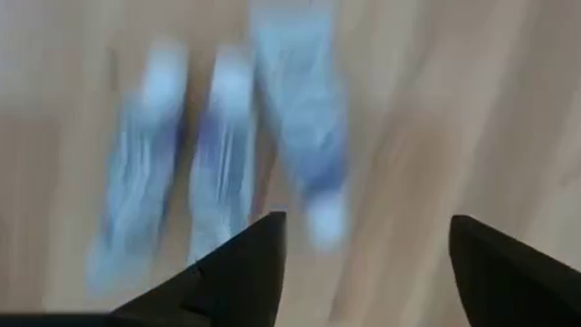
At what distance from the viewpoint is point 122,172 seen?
195 mm

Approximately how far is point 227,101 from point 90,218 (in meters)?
0.091

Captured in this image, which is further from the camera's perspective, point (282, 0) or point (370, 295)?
point (370, 295)

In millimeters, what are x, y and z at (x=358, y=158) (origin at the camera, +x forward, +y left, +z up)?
(193, -32, 2)

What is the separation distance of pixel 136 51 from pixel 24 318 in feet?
0.566

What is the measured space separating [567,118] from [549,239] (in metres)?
0.060

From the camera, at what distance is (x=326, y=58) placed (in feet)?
0.605

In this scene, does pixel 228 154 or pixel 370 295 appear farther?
pixel 370 295

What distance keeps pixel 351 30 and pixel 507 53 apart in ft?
0.238

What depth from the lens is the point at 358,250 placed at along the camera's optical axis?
0.201 m

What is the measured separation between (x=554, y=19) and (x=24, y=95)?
0.797ft

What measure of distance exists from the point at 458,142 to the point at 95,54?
0.170m

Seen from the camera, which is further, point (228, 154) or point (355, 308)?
point (355, 308)

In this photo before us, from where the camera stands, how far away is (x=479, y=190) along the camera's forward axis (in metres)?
0.192

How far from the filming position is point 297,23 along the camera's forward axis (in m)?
0.182

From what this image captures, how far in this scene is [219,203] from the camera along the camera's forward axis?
184 millimetres

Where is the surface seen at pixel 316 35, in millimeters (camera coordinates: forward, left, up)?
(182, -12, 56)

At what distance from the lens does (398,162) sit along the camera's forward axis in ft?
0.631

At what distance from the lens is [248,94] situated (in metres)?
0.179

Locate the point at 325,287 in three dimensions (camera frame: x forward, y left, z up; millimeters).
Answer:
(206, -18, -61)

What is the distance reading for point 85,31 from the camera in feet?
0.628
